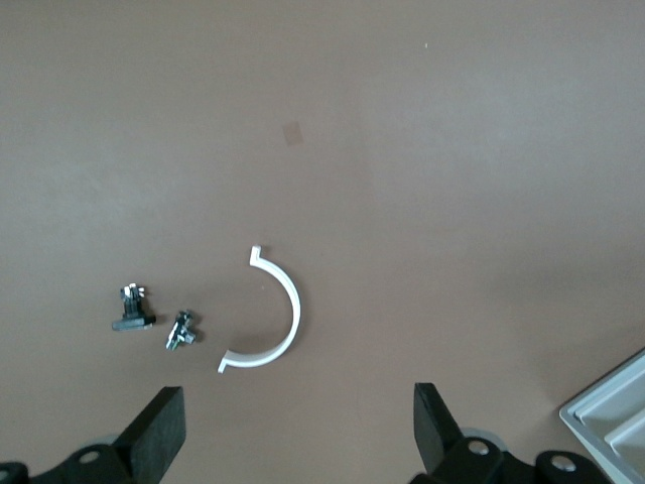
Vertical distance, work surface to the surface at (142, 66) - 0.000 meters.
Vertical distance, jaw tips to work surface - 0.402 meters.
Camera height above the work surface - 0.556 meters.
